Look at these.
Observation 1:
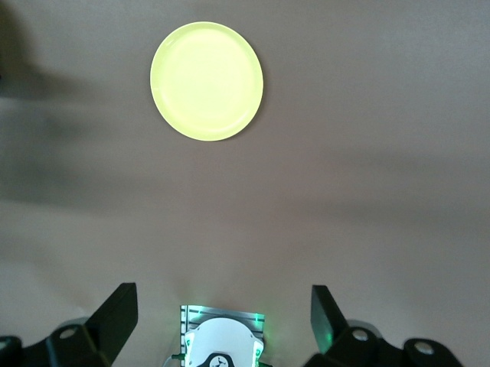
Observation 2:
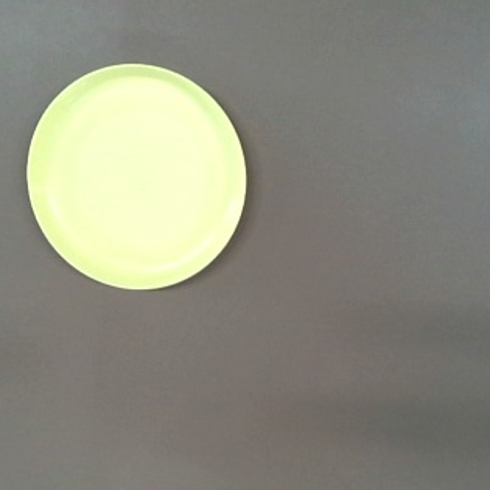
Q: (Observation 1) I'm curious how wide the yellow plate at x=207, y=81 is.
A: 18.6 cm
